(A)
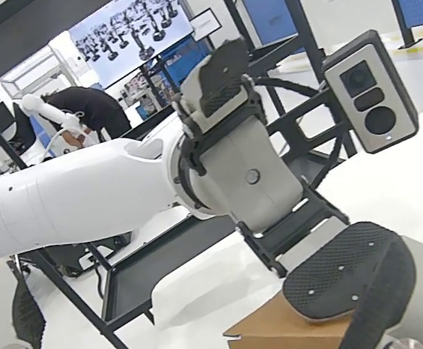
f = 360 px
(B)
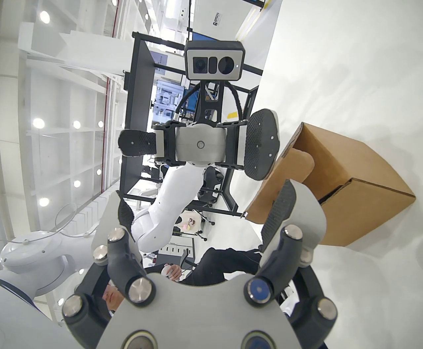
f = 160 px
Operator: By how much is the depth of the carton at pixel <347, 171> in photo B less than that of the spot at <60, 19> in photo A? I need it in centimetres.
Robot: 73.3 cm
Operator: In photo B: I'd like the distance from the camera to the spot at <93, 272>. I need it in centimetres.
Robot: ~6.7 cm
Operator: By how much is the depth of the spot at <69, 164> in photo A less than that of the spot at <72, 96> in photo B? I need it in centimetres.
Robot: 300.7 cm
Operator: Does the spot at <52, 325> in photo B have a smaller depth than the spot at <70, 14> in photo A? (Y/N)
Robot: Y
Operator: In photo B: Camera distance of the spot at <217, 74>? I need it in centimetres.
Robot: ~18.1 cm
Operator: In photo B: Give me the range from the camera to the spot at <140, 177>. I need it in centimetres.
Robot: ~106.3 cm
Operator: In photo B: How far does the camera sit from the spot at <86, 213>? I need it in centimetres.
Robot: ~400.7 cm
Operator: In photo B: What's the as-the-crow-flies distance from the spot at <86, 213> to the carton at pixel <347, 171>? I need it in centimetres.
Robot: ~512.6 cm
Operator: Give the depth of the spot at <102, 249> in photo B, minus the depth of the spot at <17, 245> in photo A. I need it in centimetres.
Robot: -27.9 cm
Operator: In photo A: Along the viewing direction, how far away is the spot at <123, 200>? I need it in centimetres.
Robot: ~32.9 cm
